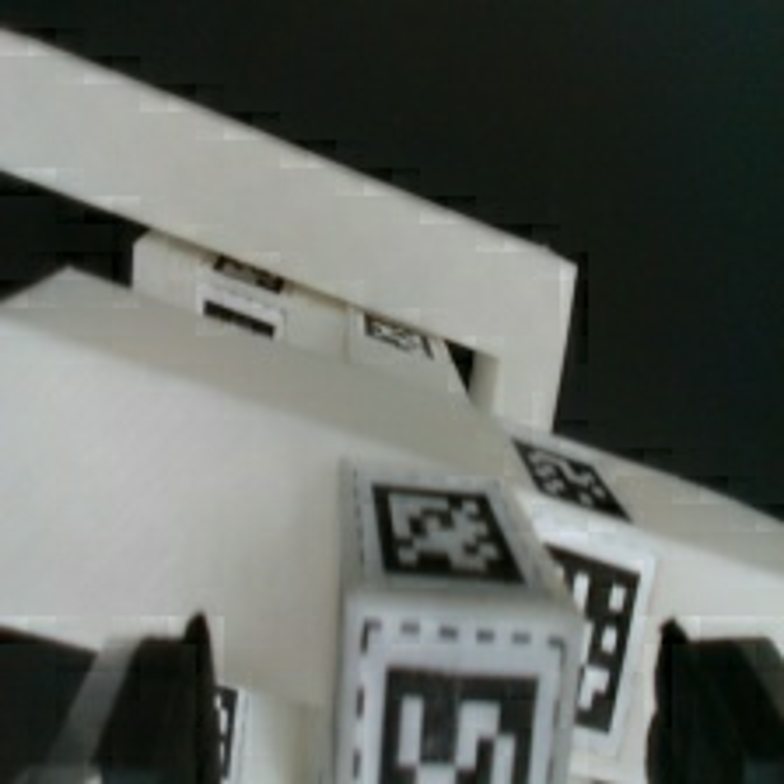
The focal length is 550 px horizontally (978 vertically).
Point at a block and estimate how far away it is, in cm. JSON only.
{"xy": [460, 635], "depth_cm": 7.0}
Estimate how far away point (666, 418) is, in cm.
21.2
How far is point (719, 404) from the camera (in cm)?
21.3
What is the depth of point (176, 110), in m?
0.159
